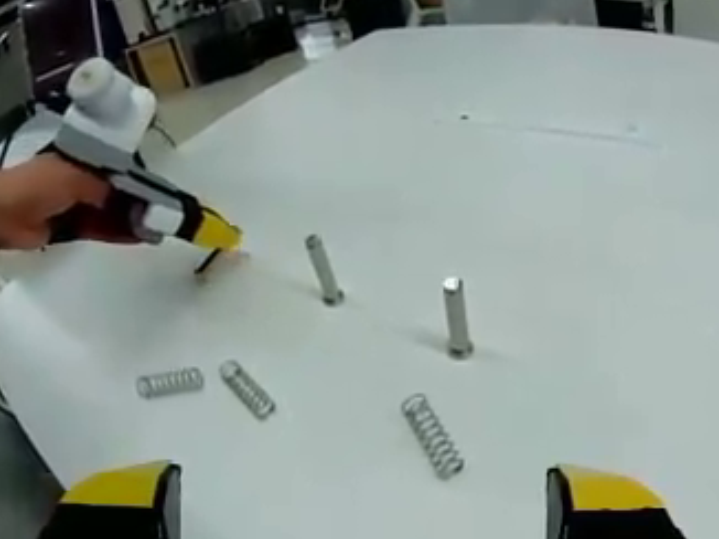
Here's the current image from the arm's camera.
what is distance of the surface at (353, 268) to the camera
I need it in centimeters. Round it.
I'd estimate 38 cm.
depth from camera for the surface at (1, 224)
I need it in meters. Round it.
I'd estimate 0.26 m.
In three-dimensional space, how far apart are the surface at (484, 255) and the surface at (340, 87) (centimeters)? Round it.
Around 56 cm, point to point.
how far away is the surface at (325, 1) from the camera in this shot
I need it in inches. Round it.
About 188 in from the camera.
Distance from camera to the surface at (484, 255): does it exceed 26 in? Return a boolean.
false
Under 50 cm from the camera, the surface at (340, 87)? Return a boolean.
false
